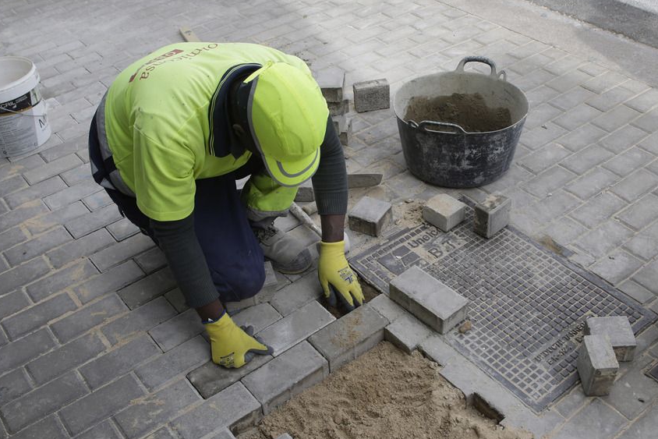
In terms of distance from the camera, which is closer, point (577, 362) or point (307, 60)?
point (577, 362)

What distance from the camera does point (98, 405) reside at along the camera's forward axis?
10.8 ft

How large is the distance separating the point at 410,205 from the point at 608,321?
1519mm

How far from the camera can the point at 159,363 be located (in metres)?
3.47

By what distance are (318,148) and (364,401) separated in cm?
126

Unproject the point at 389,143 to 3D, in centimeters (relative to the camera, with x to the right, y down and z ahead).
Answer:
(46, -57, 501)

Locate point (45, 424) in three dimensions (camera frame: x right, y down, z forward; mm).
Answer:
(-1337, 971, 3248)

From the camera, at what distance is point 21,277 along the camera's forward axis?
4086 mm

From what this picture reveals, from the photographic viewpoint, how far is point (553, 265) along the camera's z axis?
12.6 ft

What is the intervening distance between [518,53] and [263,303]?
3.62 meters

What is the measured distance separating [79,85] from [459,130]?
11.7ft

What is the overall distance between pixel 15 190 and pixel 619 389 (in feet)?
13.4

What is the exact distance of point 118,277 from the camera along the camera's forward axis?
4.01 m

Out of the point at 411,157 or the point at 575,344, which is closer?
the point at 575,344

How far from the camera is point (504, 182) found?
177 inches

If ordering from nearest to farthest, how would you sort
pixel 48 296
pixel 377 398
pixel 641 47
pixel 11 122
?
pixel 377 398
pixel 48 296
pixel 11 122
pixel 641 47

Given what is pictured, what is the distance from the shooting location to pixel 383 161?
15.8ft

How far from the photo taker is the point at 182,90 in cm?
290

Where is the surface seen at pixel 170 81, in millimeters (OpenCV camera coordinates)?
(-684, -598, 2933)

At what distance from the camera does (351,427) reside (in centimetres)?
312

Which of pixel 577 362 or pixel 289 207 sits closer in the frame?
pixel 577 362

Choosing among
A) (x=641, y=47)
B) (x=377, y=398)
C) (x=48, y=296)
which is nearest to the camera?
(x=377, y=398)

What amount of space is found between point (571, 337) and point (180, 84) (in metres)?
2.30
